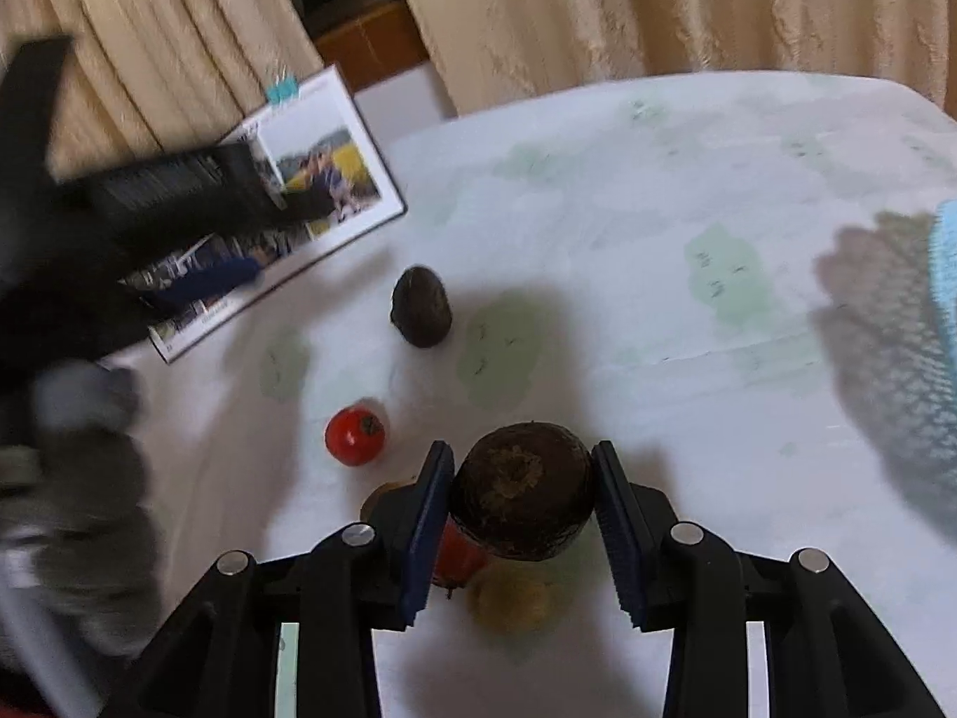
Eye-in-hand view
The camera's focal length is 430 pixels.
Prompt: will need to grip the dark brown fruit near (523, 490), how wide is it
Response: 0.037 metres

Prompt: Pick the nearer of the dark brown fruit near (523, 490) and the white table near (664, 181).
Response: the dark brown fruit

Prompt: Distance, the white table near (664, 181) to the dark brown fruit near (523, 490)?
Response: 0.238 metres

